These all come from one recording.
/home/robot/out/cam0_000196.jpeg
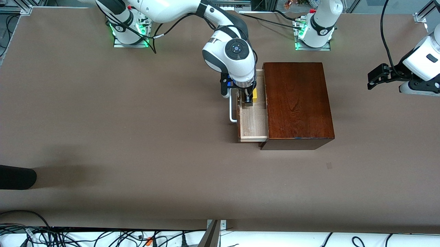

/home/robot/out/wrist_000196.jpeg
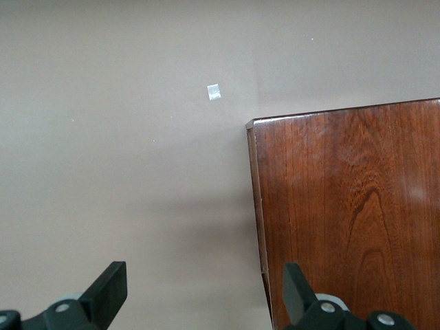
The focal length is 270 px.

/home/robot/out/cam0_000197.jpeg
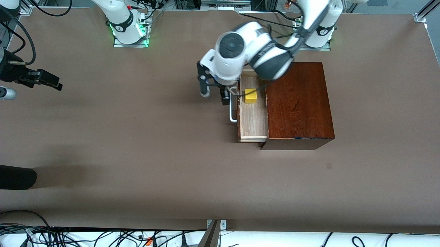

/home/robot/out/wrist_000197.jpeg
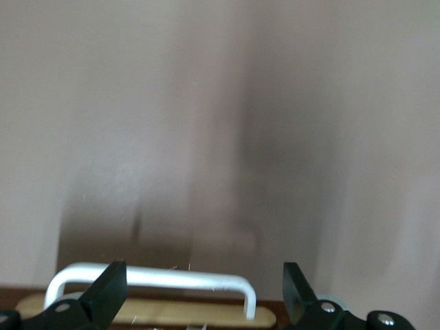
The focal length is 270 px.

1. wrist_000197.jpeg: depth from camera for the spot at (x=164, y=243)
36.4 cm
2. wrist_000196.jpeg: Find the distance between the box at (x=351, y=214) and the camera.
37.3 cm
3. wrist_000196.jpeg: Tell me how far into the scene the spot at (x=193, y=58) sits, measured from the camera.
55.2 cm
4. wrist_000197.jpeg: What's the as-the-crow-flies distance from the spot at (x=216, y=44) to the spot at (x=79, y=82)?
18.6 cm
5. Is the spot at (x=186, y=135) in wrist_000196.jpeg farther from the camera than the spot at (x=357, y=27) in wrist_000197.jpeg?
Yes
